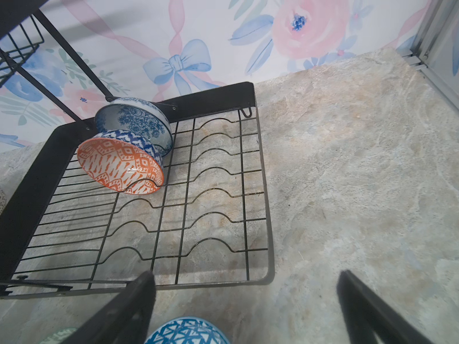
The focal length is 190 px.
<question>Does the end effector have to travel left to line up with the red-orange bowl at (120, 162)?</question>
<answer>yes</answer>
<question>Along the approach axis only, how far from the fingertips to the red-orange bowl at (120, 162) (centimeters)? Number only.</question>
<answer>23.0</answer>
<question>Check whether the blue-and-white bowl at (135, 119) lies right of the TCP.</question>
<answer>no</answer>
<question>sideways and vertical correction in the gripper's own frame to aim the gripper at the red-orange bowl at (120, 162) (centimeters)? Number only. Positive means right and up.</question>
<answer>[-20.2, -4.0]</answer>
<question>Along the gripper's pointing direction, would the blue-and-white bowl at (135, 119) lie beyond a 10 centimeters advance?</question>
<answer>yes</answer>
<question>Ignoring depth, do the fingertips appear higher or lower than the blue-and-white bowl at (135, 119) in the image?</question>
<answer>lower</answer>
